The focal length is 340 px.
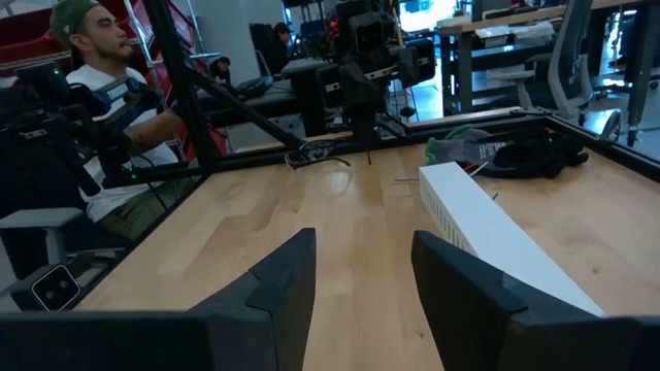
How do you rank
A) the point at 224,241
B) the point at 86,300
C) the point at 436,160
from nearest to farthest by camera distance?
the point at 86,300 < the point at 224,241 < the point at 436,160

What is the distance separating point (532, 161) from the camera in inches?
20.60

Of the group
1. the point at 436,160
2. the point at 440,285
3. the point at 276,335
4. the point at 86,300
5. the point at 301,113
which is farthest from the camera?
the point at 301,113

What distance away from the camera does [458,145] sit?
1.995ft

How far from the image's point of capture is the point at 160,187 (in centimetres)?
77.9

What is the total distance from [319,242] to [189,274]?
0.548 feet

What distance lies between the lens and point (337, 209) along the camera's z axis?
20.90 inches

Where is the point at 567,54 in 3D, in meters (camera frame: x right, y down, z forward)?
(1.481, -0.859, 2.123)

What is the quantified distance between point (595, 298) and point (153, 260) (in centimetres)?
51.0

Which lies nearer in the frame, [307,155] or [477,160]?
[477,160]

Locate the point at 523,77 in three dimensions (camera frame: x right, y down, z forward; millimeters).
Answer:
(1406, -830, 2501)

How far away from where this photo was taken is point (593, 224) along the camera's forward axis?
39.6 centimetres

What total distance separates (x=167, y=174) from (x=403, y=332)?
0.690 m

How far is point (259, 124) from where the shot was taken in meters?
0.737

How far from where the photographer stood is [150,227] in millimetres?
552

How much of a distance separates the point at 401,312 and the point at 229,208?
38.0cm

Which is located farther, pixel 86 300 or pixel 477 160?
pixel 477 160

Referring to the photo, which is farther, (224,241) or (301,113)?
(301,113)

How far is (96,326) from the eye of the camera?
0.035m

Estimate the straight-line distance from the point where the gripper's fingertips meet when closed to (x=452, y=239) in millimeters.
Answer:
273

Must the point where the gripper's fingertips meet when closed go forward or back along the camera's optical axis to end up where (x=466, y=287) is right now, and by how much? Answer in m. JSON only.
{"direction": "back", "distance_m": 0.038}

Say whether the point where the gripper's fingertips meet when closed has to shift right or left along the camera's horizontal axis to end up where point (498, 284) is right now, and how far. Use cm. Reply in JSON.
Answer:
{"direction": "right", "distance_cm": 2.3}

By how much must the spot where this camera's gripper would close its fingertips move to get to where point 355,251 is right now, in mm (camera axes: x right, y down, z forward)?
(14, 63, 321)

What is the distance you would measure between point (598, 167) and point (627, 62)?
3.557 meters

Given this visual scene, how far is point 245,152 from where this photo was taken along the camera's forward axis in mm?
821

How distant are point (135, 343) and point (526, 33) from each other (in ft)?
11.849

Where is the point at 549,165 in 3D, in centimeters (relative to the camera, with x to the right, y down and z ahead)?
(32.9, -3.5, 51.4)
